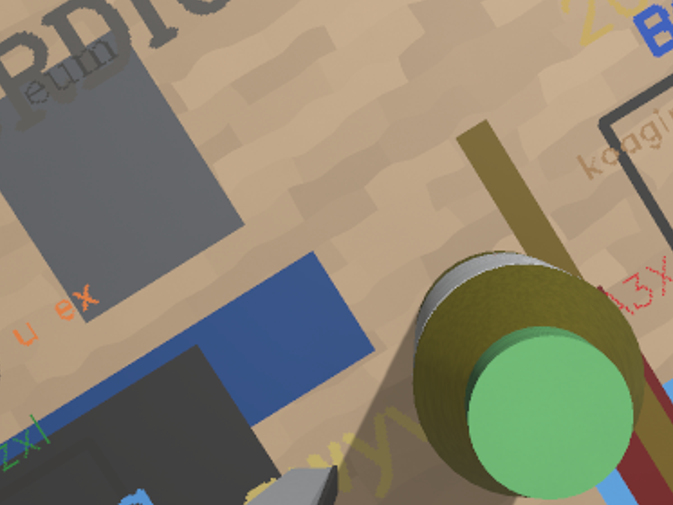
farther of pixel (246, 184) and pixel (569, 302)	Pixel (246, 184).
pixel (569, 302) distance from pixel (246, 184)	5 inches.
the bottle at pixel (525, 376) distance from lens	6 inches.
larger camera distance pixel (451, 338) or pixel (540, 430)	Pixel (451, 338).
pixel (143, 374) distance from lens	11 inches.
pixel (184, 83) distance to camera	11 inches.
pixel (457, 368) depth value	7 inches.
